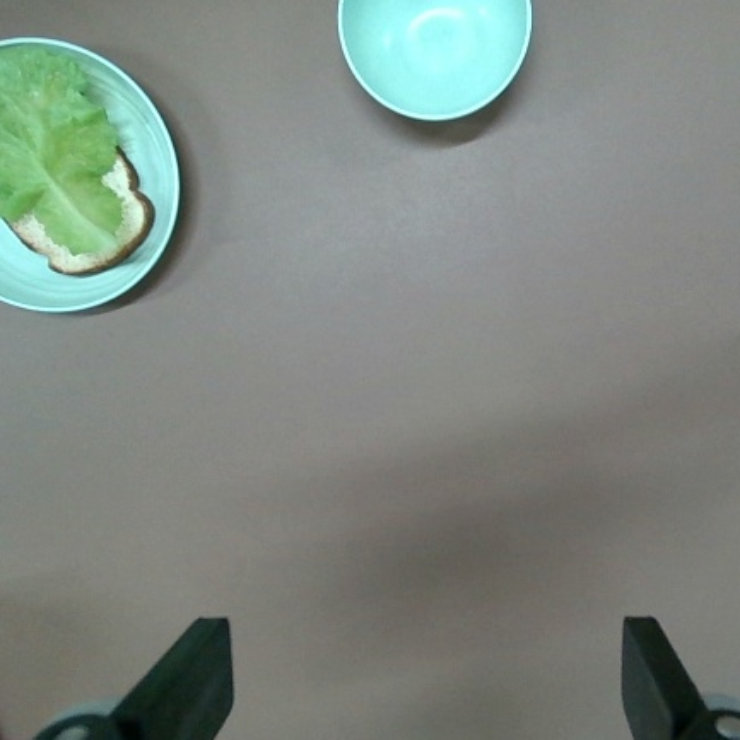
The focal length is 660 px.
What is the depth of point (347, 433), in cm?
54.8
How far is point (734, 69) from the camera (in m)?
0.511
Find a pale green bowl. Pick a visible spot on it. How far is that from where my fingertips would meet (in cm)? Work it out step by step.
Where the fingertips would meet: at (428, 632), depth ≈ 16.4 cm
Pale green bowl: at (433, 33), depth ≈ 49.5 cm
Forward = object depth - fingertip depth = 49.5 - 16.4 = 33.1 cm
Right of the fingertips ≈ -1.7 cm
Down from the fingertips ≈ -32.4 cm
Straight-line distance = sqrt(forward^2 + right^2 + down^2) = sqrt(33.1^2 + (-1.7)^2 + (-32.4)^2) = 46.3 cm
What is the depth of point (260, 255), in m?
0.526
